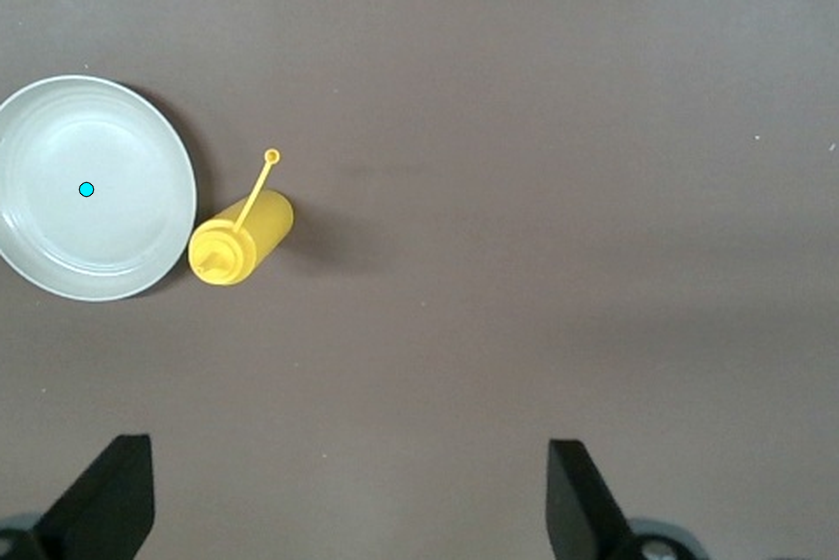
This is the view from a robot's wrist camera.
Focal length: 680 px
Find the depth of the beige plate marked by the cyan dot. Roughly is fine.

about 60 centimeters

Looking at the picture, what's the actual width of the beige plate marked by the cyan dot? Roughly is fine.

about 20 centimeters

